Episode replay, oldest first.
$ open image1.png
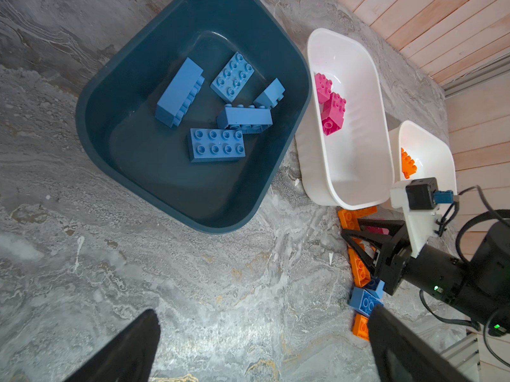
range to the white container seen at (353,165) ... 40.2 cm
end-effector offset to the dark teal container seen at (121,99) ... Left 12.8 cm, up 7.5 cm, forward 15.7 cm
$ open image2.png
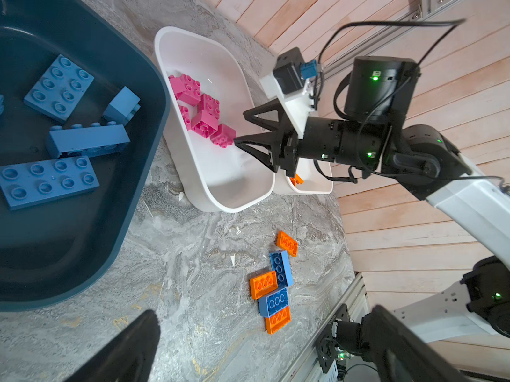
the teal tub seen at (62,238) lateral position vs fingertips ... Left 18.9 cm
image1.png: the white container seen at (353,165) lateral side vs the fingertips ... Right
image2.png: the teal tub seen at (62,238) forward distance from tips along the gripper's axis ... 10.8 cm
